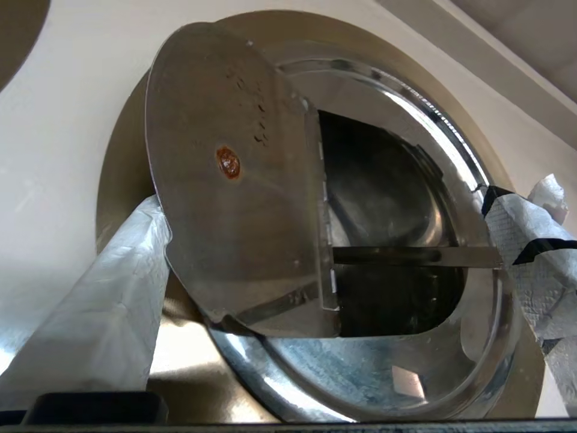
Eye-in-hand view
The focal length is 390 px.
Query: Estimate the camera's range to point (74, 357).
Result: I'd say 0.06 meters.
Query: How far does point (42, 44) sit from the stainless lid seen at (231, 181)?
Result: approx 0.10 meters
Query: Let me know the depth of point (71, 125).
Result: It's roughly 0.16 meters from the lens.
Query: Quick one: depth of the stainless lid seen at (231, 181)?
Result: Looks like 0.15 meters.
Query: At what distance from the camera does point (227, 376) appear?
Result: 0.15 meters or so.
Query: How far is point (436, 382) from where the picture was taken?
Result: Roughly 0.20 meters.
